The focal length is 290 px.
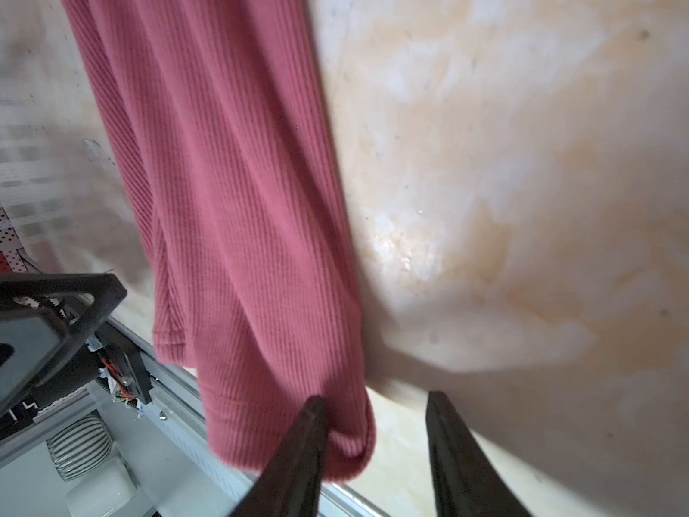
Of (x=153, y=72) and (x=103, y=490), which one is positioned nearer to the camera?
(x=153, y=72)

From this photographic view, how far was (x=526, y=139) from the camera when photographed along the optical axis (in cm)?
5.7

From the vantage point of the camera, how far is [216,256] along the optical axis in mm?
121

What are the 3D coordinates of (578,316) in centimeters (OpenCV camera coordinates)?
(5.4, 1.3, 6.2)

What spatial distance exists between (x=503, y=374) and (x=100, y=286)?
211 millimetres

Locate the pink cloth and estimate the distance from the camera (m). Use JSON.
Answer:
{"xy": [234, 188], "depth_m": 0.101}

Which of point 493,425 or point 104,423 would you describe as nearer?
point 493,425

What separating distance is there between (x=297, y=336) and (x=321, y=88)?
7.5cm

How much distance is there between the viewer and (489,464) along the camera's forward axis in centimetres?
6.4

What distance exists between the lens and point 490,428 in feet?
0.29

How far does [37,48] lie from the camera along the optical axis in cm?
19.3

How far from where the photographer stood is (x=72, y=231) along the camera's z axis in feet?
0.96

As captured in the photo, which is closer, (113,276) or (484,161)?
(484,161)

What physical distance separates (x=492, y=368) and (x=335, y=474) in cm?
6.8

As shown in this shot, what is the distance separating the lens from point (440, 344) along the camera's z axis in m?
0.09

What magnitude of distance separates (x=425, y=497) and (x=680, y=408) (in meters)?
0.10

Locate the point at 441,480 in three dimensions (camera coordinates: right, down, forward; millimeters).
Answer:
(28, 58, 80)

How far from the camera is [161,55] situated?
0.326 feet
